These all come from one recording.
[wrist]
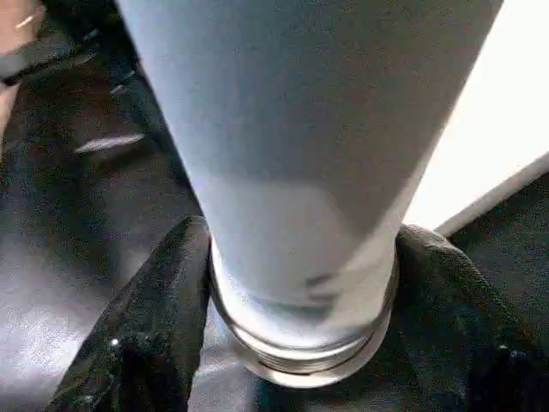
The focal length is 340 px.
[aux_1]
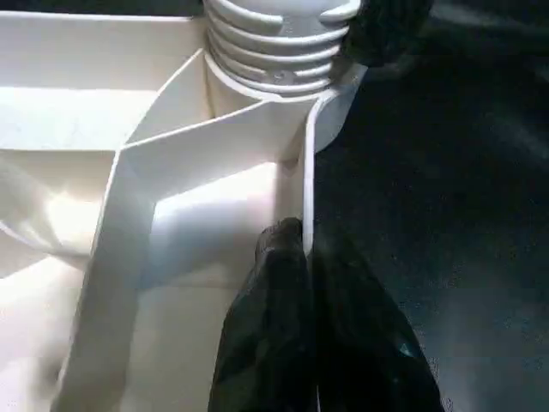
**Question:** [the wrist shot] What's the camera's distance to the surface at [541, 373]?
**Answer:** 5.4 cm

